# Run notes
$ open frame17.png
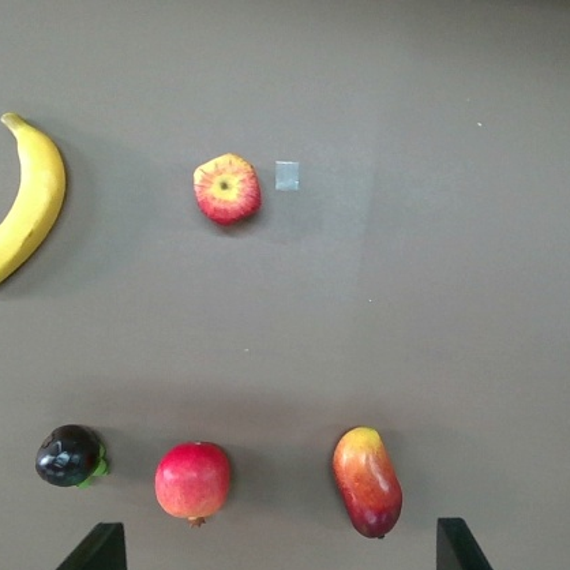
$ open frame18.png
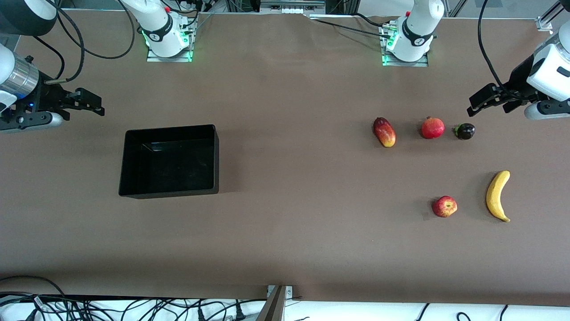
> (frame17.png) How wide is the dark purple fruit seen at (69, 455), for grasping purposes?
Looks like 67 mm.
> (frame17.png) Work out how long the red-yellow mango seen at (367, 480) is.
Maybe 113 mm.
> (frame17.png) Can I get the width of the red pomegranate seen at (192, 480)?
I'd say 75 mm.
